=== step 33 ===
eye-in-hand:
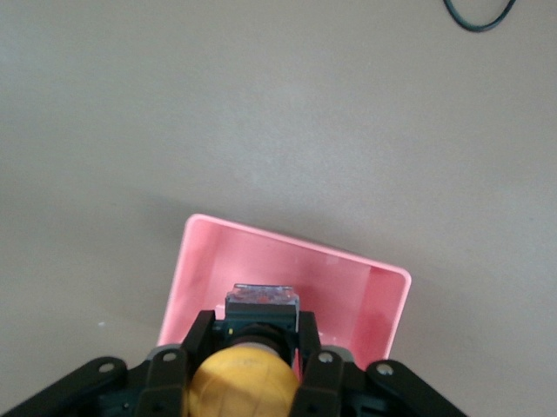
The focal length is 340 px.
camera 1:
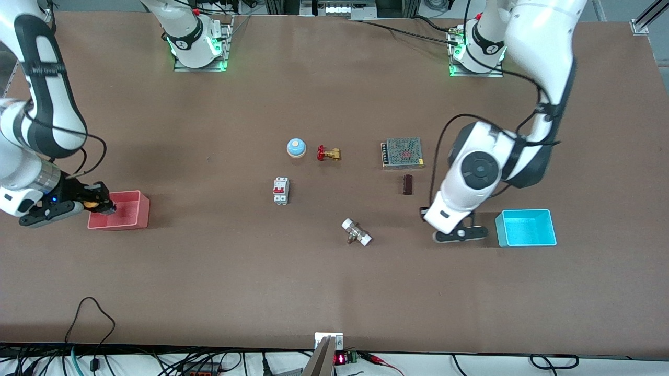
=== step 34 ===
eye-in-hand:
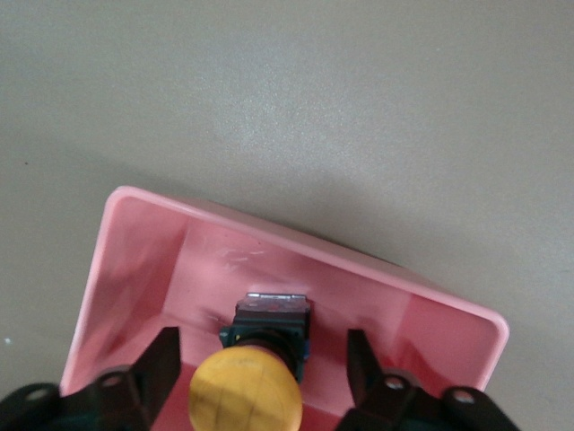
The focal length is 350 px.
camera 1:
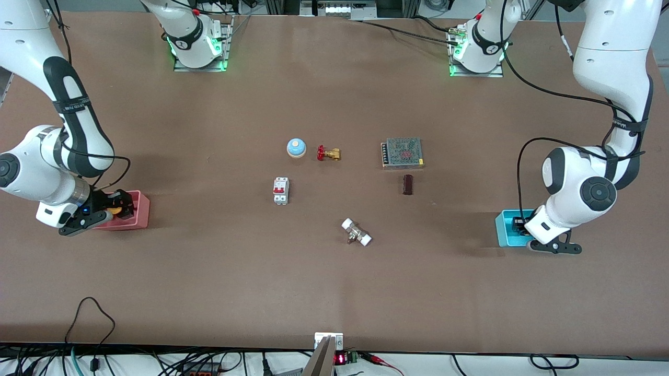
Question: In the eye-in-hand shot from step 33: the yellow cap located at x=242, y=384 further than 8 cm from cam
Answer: Yes

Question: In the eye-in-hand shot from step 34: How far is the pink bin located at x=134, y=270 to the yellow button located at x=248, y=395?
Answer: 7.2 cm

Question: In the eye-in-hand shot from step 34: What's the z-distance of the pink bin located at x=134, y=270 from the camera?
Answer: 14.6 cm

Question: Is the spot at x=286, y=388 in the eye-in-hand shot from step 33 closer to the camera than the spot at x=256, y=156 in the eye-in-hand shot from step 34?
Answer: Yes

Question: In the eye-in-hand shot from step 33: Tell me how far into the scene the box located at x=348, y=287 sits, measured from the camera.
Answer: 27.7 cm

